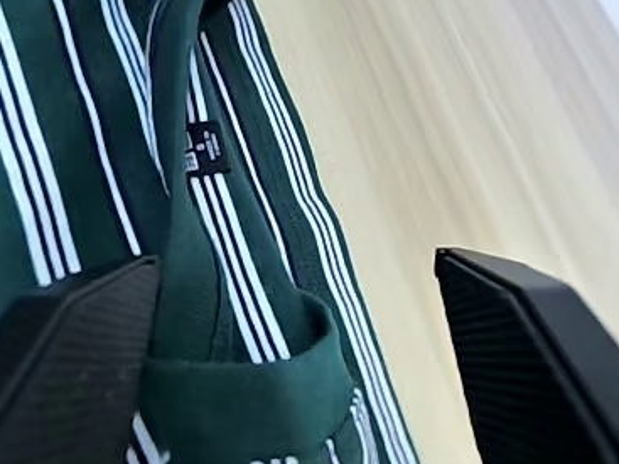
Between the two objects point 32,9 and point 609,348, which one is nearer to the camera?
point 609,348

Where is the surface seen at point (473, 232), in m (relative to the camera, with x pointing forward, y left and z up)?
(0.264, -0.085, 0.000)

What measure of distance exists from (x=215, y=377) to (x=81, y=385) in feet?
0.128

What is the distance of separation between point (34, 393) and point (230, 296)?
80 millimetres

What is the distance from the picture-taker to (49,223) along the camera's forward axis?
0.131 metres

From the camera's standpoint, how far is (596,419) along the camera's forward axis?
0.056 metres

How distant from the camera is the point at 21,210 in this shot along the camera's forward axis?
0.128m

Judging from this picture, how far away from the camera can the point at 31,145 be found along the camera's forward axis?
0.133 meters

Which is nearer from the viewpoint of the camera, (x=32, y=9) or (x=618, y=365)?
(x=618, y=365)

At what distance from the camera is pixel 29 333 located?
6.6 cm

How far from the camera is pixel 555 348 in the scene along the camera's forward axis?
0.062 m

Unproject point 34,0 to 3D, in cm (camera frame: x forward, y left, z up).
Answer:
(14.5, 7.9, 6.7)

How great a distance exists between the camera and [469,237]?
26.1cm

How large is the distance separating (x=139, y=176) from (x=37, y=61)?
4.1cm

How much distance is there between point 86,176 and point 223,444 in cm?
7.8

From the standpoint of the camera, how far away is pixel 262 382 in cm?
11.3

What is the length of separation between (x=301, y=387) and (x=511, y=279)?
6.1 centimetres

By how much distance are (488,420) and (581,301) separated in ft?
0.078

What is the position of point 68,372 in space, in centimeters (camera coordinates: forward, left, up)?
(6.9, 3.1, -1.8)

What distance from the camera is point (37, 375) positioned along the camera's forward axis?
0.063m
